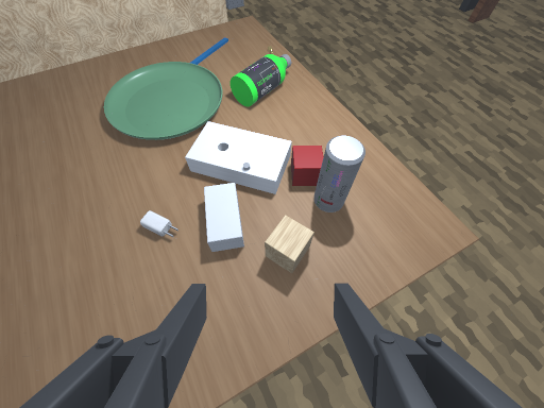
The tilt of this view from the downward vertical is 31°.
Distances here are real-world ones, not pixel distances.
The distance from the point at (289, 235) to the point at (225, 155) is 0.193 m.
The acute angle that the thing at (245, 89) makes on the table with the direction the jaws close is 49°.
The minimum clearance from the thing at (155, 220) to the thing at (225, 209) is 0.050 m.
